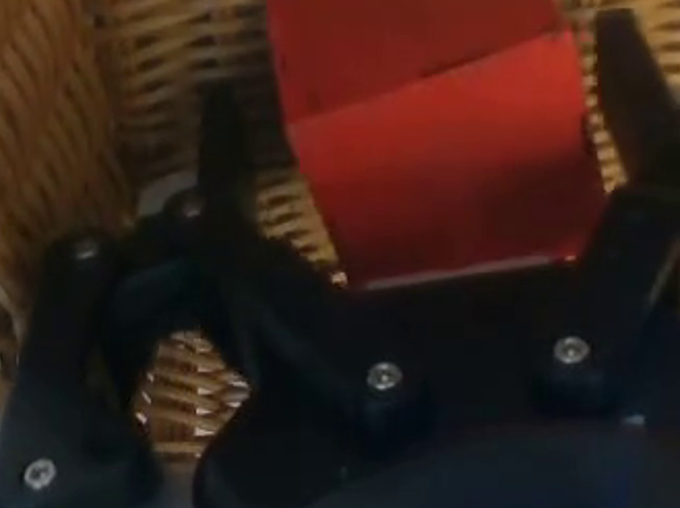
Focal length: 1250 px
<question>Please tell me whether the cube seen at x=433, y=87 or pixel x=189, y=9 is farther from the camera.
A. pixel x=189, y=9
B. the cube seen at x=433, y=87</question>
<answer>A</answer>
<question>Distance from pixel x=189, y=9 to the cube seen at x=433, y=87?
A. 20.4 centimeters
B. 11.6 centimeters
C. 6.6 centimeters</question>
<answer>C</answer>
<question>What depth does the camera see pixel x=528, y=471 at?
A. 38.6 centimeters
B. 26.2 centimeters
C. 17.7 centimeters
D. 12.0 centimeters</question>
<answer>D</answer>
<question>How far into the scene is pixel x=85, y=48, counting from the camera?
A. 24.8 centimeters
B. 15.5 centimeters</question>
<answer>A</answer>
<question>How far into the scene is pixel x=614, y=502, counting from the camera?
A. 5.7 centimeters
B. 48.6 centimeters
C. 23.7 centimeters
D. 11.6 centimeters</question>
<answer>D</answer>
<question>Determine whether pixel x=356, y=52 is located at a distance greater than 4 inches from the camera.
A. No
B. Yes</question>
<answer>B</answer>
